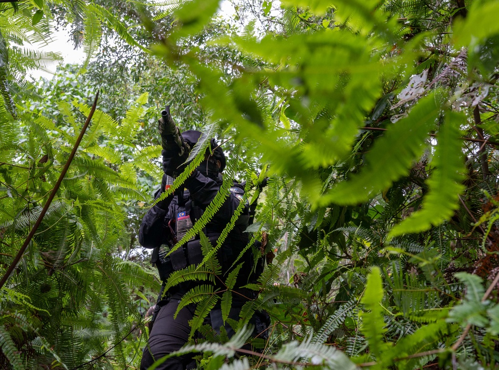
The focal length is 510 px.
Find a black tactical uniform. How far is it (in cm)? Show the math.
Position in the image: (191, 253)
Endpoints: (173, 369), (213, 143)
Span in pixels = sqrt((213 - 173)^2 + (369 - 143)^2) = 230 px
Real span ≈ 117.6 cm
Distance from the camera = focal length * real span / span in pixels = 510 * 117.6 / 230 = 260.8 cm
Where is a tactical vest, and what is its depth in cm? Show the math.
Position in the image: (193, 246)
Endpoints: (154, 249), (248, 240)
Span in pixels = sqrt((248 - 154)^2 + (249 - 240)^2) = 94 px
Real span ≈ 48.8 cm
Distance from the camera = focal length * real span / span in pixels = 510 * 48.8 / 94 = 264.8 cm
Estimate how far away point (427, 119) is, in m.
1.045
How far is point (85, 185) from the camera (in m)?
1.856
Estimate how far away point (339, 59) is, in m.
1.010
